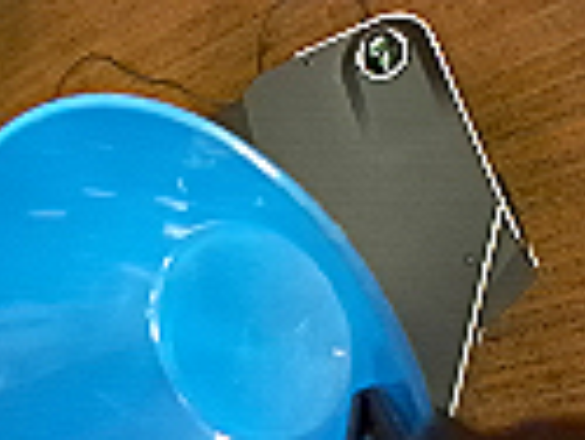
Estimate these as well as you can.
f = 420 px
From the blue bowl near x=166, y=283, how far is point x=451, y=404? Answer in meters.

It's about 0.30 meters.

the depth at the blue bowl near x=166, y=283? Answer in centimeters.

Approximately 19 centimeters.

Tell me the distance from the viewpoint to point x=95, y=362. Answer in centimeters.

Roughly 18 centimeters from the viewpoint.

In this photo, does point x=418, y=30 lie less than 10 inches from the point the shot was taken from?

no

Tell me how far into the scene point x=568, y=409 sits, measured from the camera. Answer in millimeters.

It's about 463 millimeters away.

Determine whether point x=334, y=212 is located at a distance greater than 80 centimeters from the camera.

no

